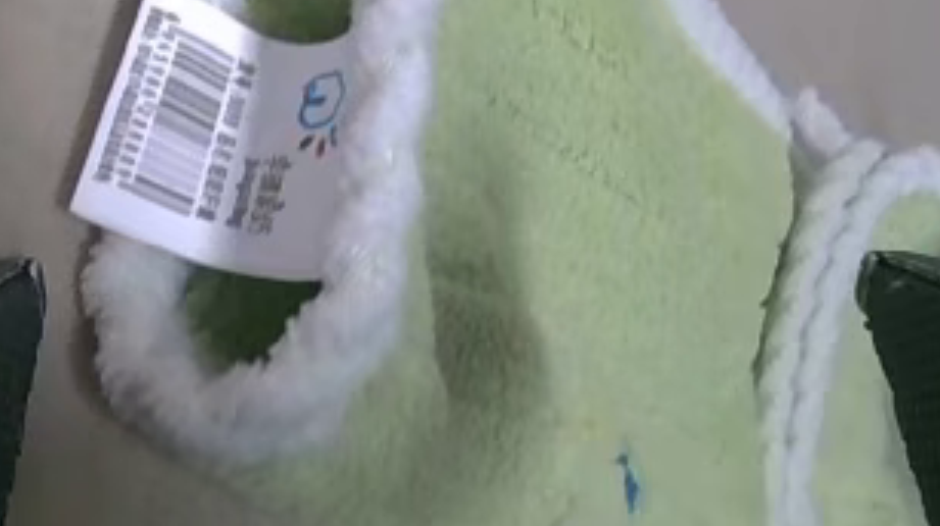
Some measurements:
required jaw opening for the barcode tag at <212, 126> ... 22 millimeters
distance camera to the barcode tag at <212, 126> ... 113 millimeters
